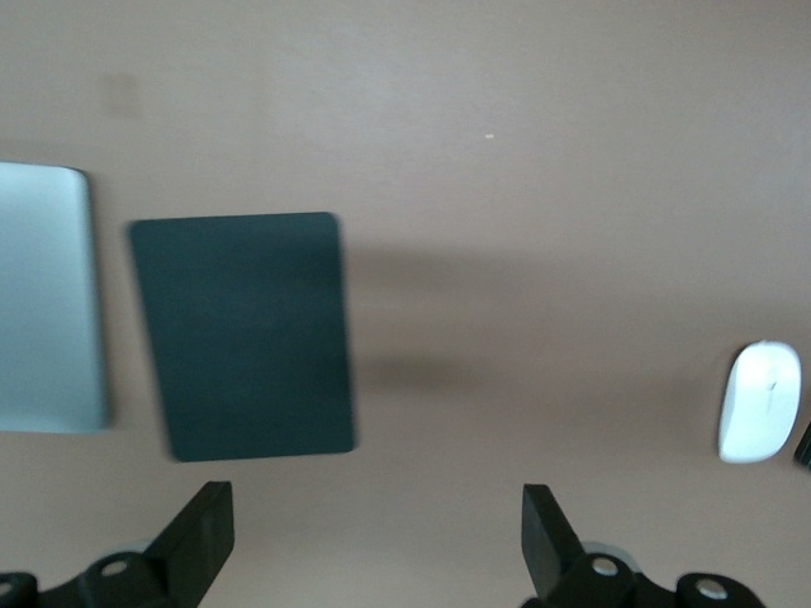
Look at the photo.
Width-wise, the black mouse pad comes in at 15.6 centimeters.
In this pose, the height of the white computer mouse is 2.5 centimeters.
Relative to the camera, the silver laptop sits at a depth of 38.2 centimeters.
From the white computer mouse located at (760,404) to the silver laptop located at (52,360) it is 58.1 centimeters.
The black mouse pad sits 39.1 centimeters from the camera.
